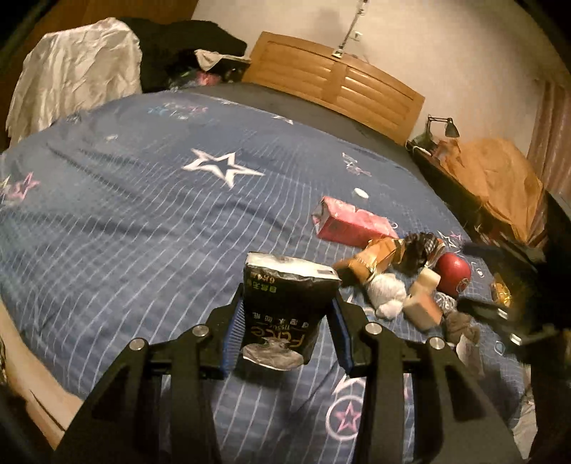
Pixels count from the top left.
<question>What's the depth to the white crumpled tissue near (387, 294)? Reply in plain English.</question>
<answer>Approximately 22.1 cm.</answer>
<question>Tell me how far into the scene the small tan box near (423, 296) sits, measured from the camera. Reply in plain English.</question>
<answer>About 22.7 cm.</answer>
<question>Which of the wooden headboard near (339, 82) and the gold wrapper near (375, 255) is at the greater distance from the camera? Reply in plain English.</question>
<answer>The wooden headboard lies farther out.</answer>
<question>does the black tissue pack near (286, 307) sit closer to the lens than the pink carton near (352, 223) does
True or false?</question>
<answer>True.</answer>
<question>Pick the nearer of the red ball near (453, 273) and the lamp near (452, 129). Reply in plain English.</question>
<answer>The red ball is nearer the lens.</answer>
<question>Next, the distance between the pink carton near (352, 223) and the blue star-patterned bedspread near (143, 214). Reply in plain English.</question>
<answer>My estimate is 26.0 cm.</answer>
<question>Less than 40 cm between the lens and the blue star-patterned bedspread near (143, 214)? True or false?</question>
<answer>True.</answer>
<question>Is the small white cap near (360, 193) or is the surface at (376, 263) the farther one from the camera? Reply in plain English.</question>
<answer>My answer is the small white cap near (360, 193).</answer>
